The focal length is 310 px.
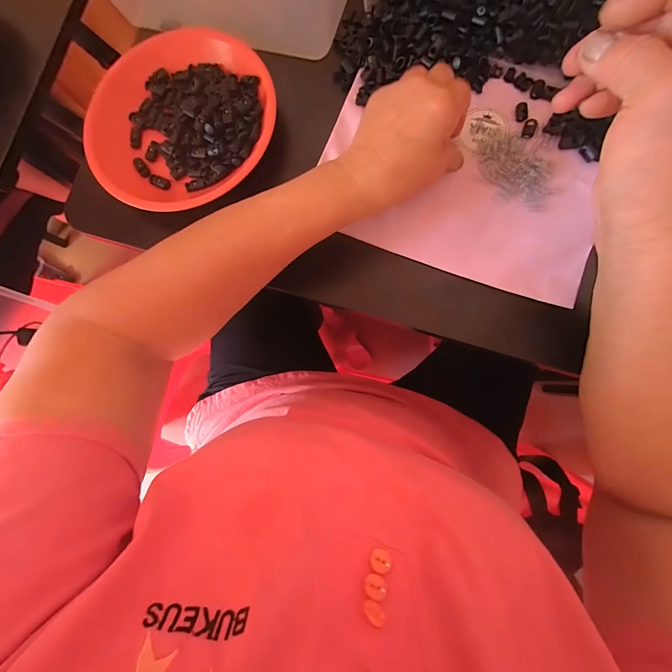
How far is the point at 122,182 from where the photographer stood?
316 mm

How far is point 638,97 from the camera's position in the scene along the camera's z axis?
0.163 metres

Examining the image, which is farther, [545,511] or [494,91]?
[545,511]

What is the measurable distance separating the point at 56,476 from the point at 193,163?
29.6 centimetres

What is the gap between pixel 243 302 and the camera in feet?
0.899

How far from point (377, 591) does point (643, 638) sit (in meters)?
0.152

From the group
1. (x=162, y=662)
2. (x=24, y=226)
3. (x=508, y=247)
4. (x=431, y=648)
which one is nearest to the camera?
(x=162, y=662)

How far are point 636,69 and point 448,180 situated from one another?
0.145 metres

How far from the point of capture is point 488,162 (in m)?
0.294

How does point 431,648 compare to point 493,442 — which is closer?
point 431,648

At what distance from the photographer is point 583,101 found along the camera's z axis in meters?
0.217

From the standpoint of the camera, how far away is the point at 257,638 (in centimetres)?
12.9

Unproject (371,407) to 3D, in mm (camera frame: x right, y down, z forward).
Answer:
(40, 81, 358)

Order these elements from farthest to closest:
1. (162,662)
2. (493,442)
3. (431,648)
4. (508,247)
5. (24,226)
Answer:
(24,226) → (493,442) → (508,247) → (431,648) → (162,662)

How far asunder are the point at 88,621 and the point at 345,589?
0.358 feet

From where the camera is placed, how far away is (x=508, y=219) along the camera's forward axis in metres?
0.284

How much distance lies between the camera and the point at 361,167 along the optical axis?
0.762 feet

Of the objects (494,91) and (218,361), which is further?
(218,361)

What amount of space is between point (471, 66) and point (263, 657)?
0.453 metres

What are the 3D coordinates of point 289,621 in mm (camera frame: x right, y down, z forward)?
(-21, 126, 139)

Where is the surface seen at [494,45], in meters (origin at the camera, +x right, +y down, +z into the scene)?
(0.149, -0.273, 0.296)

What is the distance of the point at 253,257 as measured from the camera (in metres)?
0.235

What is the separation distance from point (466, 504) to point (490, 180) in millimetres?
276
